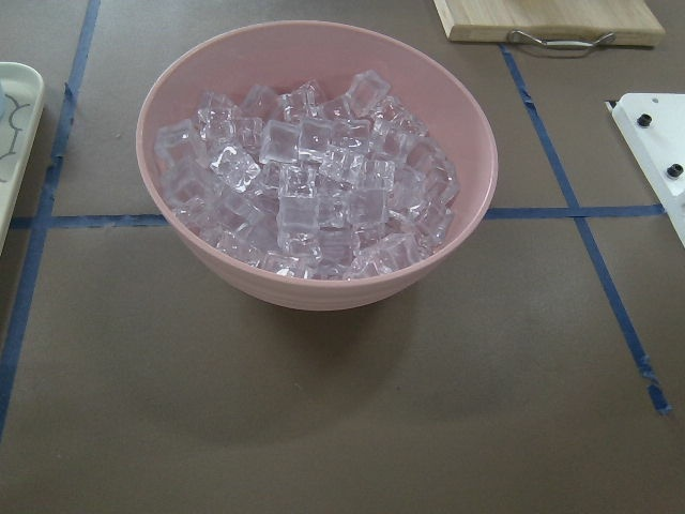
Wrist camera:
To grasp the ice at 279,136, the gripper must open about 2.1 centimetres.
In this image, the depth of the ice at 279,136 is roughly 31.3 centimetres.
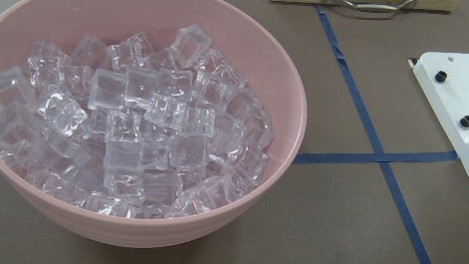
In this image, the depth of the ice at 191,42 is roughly 34.0 centimetres.
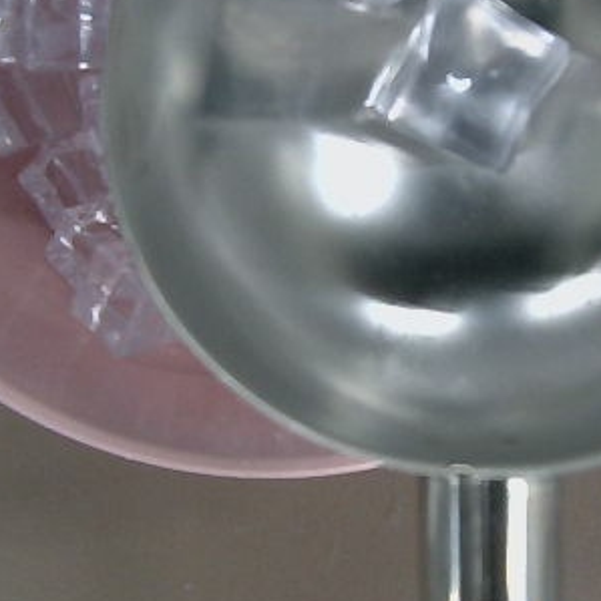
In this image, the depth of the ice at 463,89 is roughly 13.5 centimetres.
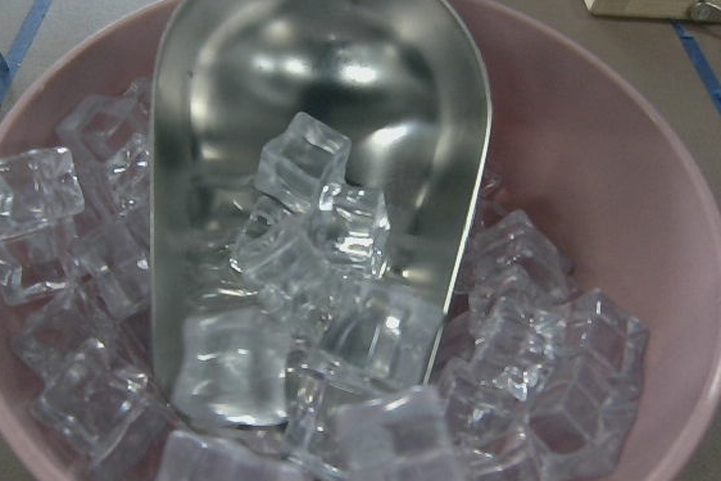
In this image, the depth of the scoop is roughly 18.8 centimetres.
